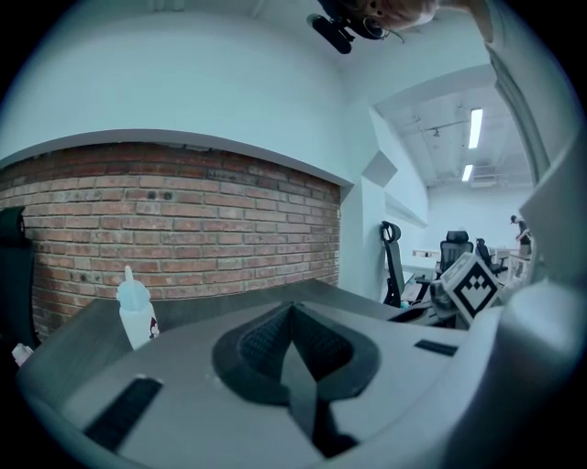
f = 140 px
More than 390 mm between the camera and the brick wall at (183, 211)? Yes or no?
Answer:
yes
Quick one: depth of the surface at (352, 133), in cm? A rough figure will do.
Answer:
about 87 cm
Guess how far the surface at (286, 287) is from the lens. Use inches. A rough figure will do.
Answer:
about 28 in
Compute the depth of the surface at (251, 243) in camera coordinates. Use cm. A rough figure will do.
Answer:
about 66 cm
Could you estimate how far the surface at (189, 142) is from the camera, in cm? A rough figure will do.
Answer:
about 42 cm
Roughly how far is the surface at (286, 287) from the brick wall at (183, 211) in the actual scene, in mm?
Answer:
about 615 mm
